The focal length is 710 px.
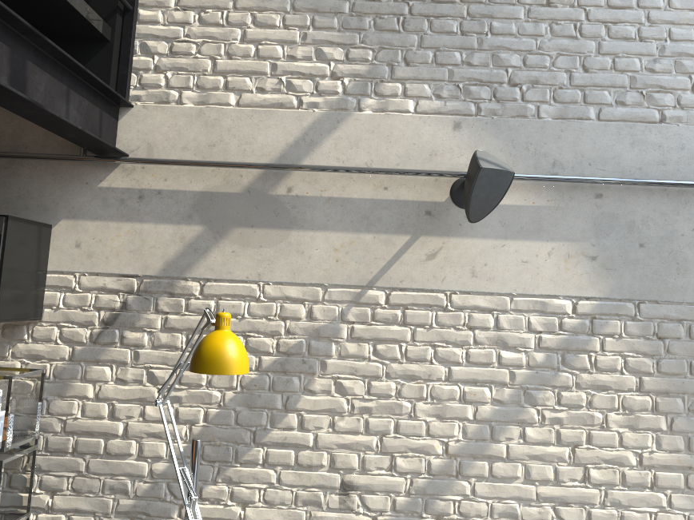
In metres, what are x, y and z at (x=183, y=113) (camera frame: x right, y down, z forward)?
(-0.75, -0.67, 3.19)

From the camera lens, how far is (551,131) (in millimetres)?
3106

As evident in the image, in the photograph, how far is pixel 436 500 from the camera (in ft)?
10.00

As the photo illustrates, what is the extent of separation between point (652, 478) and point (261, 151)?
2.16 metres

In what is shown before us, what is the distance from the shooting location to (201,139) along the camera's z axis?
125 inches

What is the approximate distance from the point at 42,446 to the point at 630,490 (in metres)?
2.49

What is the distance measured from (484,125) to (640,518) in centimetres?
177

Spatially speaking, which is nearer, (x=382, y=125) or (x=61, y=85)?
(x=61, y=85)

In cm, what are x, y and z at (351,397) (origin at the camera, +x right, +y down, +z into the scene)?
(2, 58, 309)

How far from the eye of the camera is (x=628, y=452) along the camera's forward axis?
3.02m

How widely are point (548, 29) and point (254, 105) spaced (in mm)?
1386

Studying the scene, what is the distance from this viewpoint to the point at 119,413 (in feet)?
10.3

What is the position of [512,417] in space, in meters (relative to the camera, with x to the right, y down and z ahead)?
(0.70, 0.66, 3.05)

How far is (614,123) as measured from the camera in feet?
10.2

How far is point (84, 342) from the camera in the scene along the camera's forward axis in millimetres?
3154

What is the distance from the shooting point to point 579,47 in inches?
123

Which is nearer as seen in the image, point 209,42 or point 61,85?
point 61,85

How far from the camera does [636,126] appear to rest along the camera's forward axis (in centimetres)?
309

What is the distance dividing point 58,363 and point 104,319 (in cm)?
27

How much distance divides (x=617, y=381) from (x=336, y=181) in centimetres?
148
